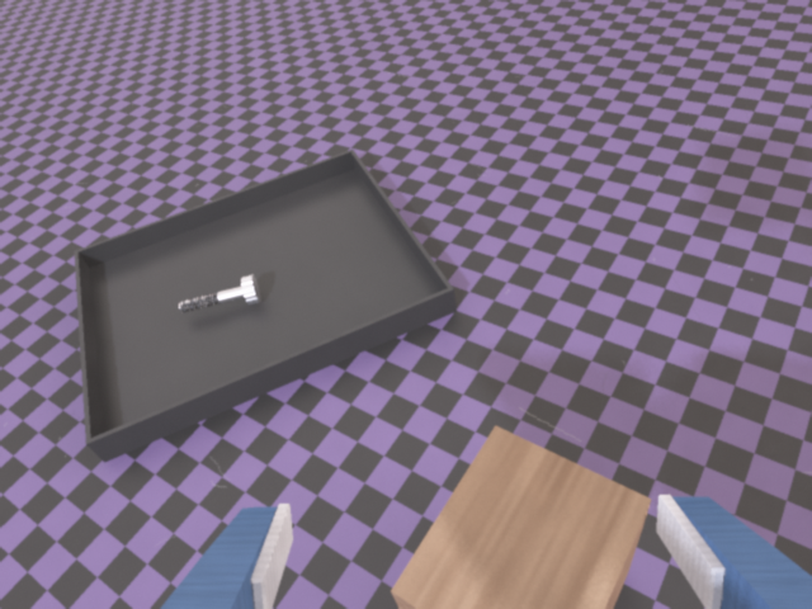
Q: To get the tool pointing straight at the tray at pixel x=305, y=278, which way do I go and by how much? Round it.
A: 7 centimetres left, 1 centimetre up
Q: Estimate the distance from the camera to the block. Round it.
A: 16 centimetres
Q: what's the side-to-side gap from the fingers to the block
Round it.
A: 2 centimetres right
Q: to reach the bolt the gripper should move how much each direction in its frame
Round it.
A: 11 centimetres left, 0 centimetres up, 19 centimetres forward
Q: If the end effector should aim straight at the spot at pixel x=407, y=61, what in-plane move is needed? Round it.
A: 2 centimetres left, 14 centimetres up
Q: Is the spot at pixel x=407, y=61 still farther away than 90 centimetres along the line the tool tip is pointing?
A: no
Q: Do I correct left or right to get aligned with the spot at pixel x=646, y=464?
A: right
